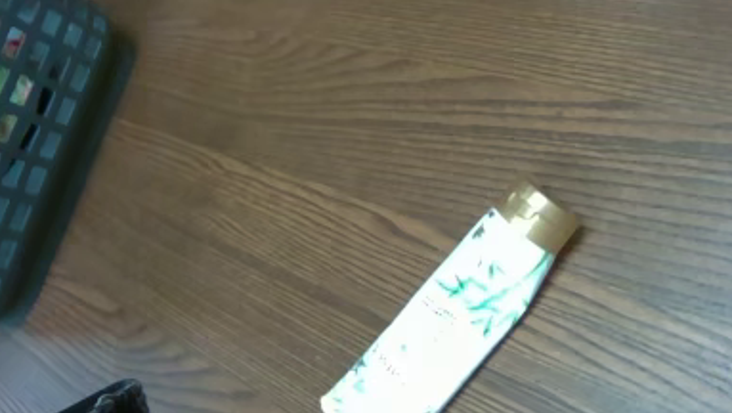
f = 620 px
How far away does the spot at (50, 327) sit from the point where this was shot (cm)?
roughly 64.6 cm
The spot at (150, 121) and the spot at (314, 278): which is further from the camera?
the spot at (150, 121)
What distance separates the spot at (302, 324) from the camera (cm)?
roughly 48.1 cm
